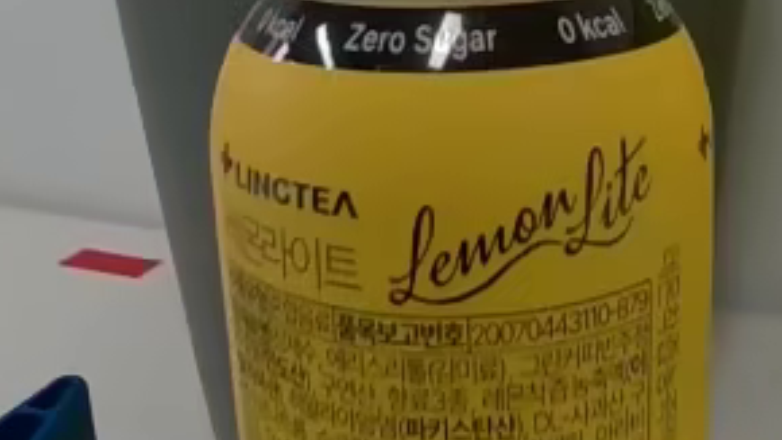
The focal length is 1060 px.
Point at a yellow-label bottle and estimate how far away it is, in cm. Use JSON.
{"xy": [462, 203], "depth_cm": 10.6}
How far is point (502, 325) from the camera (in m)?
0.109
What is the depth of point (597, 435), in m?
0.116
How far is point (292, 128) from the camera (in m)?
0.110
